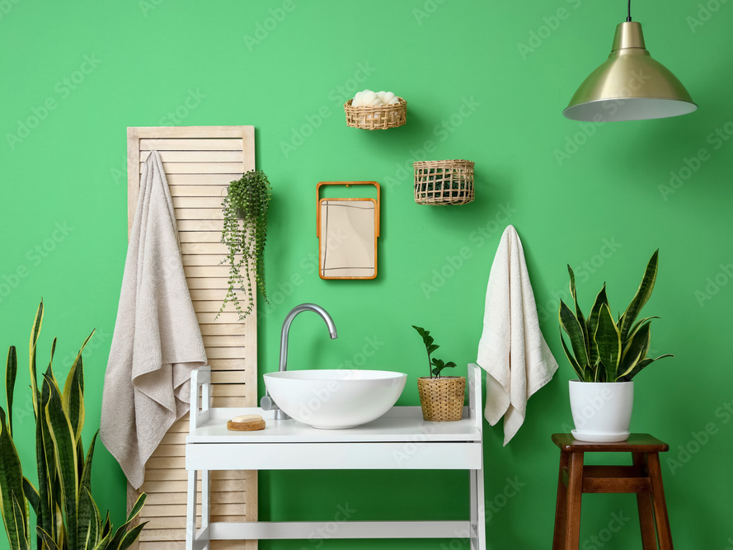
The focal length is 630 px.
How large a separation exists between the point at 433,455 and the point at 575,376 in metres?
0.68

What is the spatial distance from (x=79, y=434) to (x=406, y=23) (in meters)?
1.71

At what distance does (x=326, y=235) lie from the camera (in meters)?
2.17

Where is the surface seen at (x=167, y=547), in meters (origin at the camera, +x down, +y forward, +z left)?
(0.92, 2.15, 0.67)

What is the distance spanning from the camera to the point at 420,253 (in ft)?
7.14

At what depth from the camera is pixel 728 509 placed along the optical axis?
2.11m

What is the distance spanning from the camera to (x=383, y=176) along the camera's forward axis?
7.16 ft

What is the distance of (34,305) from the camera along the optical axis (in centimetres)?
221

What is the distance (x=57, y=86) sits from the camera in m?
2.23

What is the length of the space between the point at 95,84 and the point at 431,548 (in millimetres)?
1975

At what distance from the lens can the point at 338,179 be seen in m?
2.19

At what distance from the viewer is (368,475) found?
7.07ft

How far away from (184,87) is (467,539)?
72.3 inches

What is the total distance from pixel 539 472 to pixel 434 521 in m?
0.40

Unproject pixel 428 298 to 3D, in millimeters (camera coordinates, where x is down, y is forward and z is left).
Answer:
(82, 2171, -213)

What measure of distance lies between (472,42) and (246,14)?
2.59ft

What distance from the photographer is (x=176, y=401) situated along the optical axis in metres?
2.13

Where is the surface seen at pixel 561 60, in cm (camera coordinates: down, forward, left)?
(-74, 216, -67)
